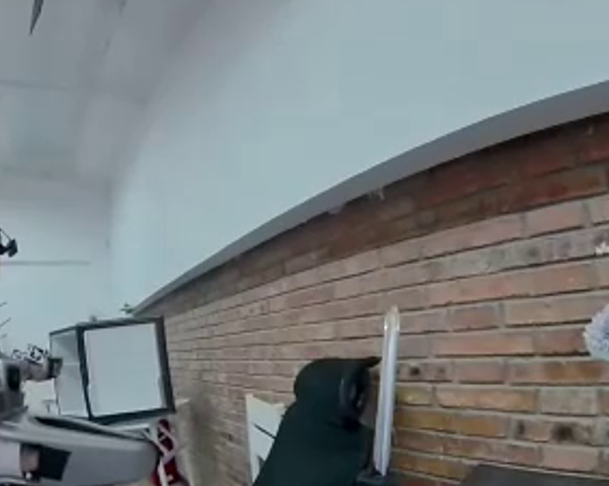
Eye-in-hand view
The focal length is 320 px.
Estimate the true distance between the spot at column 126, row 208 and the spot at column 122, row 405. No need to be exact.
7 ft.

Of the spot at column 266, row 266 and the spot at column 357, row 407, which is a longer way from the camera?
The spot at column 266, row 266.

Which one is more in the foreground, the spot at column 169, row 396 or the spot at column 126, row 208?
The spot at column 169, row 396.

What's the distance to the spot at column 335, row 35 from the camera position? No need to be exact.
3 ft.

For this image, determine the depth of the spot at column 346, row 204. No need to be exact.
3 ft.

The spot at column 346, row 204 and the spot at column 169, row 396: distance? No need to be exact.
4 ft.

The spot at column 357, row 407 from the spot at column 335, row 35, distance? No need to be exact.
3 ft.

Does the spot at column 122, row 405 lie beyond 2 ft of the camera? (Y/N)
Y.

